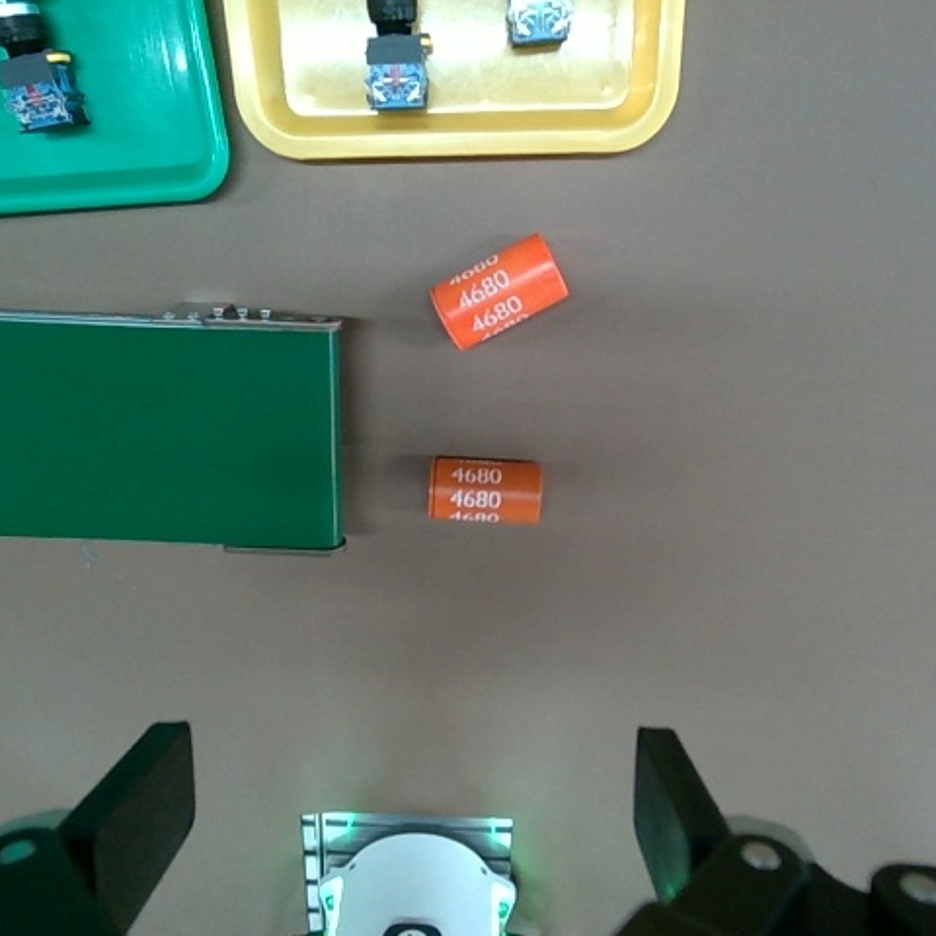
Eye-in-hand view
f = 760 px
How far is the yellow tray at (589,96) from the end effector fingertips, in cm? No need to be exact. -> 44 cm
